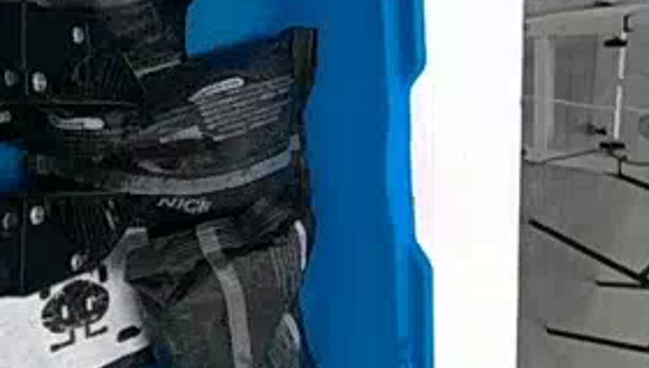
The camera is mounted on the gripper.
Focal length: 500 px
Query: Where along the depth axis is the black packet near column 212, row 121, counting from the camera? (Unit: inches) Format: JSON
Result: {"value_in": 8.0}
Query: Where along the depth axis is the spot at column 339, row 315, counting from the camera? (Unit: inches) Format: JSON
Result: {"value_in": 10.8}
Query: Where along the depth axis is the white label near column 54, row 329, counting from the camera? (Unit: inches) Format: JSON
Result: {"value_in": 8.1}
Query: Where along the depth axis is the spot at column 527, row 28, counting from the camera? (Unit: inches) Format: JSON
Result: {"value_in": 41.9}
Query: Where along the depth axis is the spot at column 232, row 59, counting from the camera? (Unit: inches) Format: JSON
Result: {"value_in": 8.1}
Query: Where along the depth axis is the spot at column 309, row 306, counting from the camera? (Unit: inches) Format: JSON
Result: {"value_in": 11.4}
